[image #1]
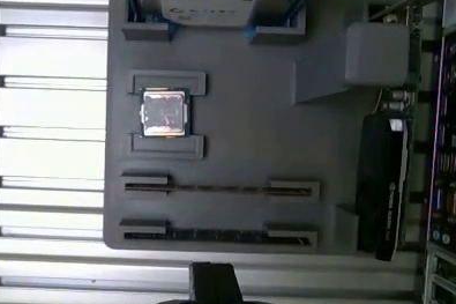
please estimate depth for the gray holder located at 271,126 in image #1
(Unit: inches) 13.6
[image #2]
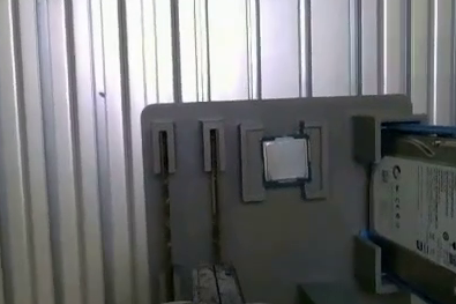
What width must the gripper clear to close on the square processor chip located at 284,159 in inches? 1.3
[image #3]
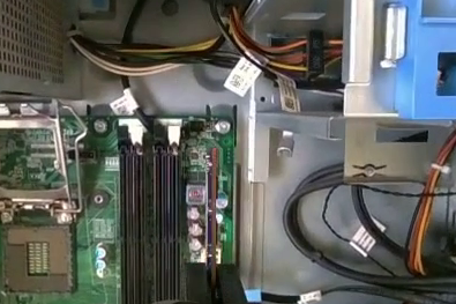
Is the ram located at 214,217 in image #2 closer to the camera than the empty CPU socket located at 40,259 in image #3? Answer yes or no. No
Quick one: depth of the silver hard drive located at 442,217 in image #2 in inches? 10.2
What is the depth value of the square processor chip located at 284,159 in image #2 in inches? 13.2
